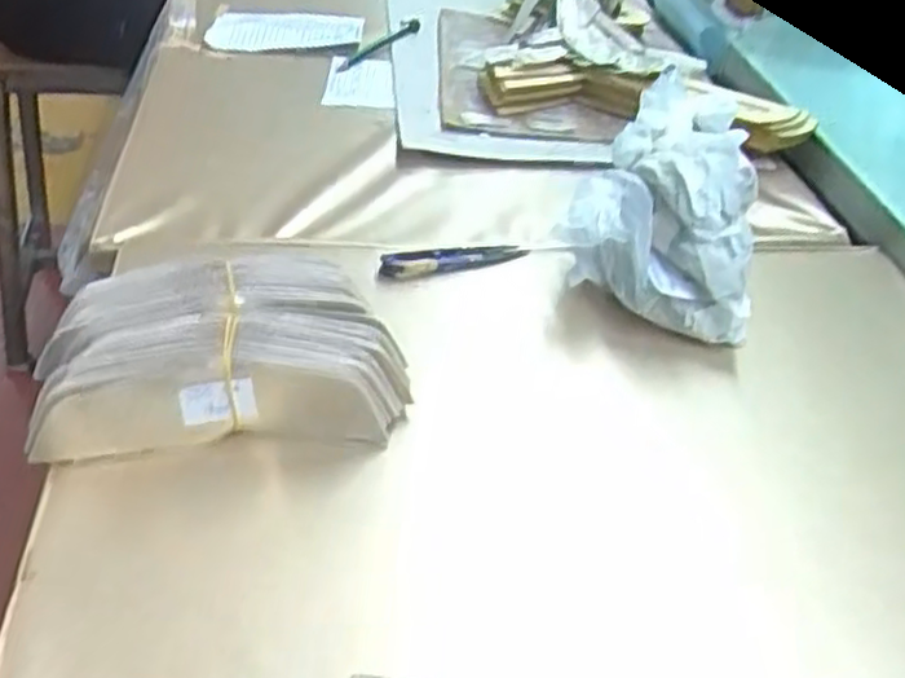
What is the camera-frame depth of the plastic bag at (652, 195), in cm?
61.7
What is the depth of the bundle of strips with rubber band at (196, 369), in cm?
49.1
